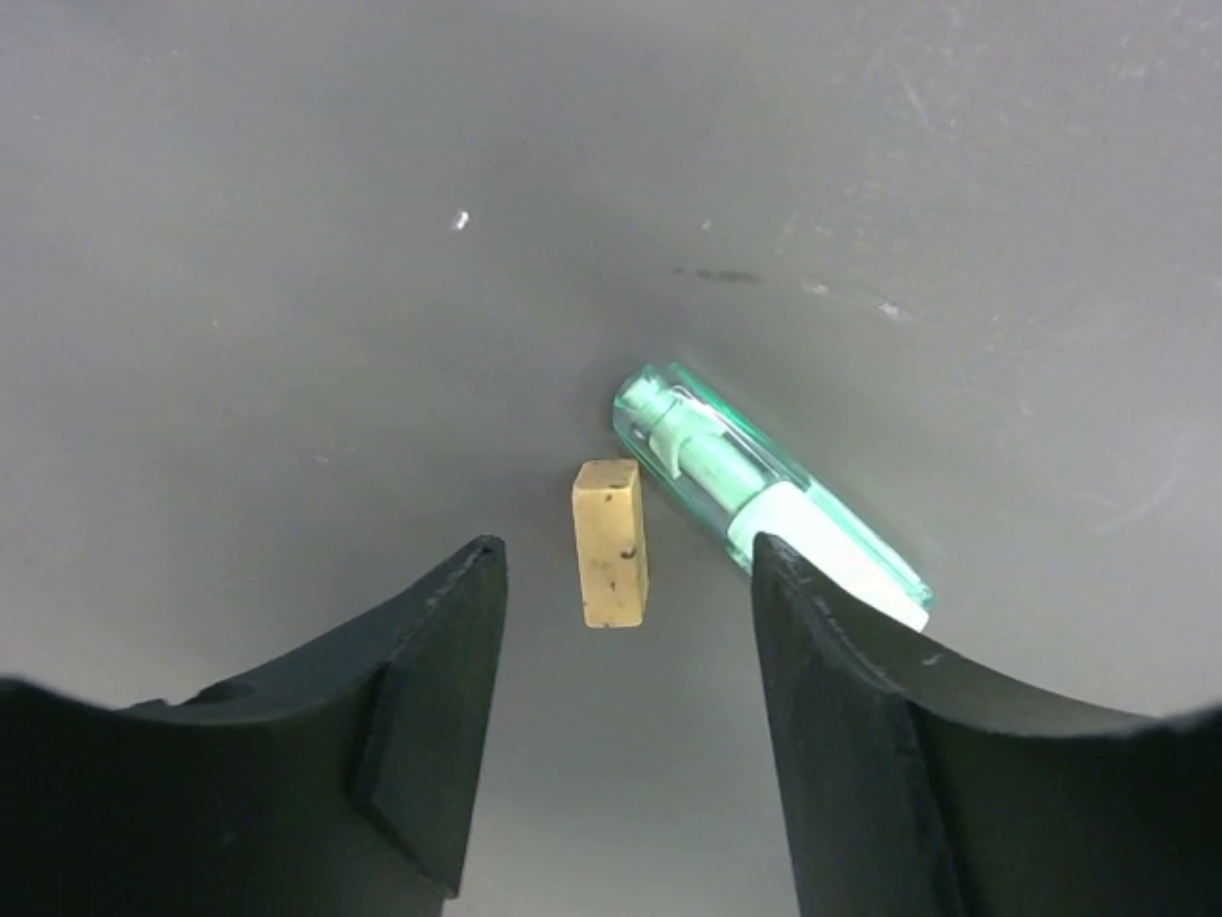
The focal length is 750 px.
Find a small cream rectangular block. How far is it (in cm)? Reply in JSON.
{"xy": [608, 520], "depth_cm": 15.7}
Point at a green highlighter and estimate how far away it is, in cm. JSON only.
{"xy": [728, 472], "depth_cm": 16.1}
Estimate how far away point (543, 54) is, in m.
0.15
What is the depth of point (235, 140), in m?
0.16
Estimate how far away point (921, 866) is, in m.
0.07
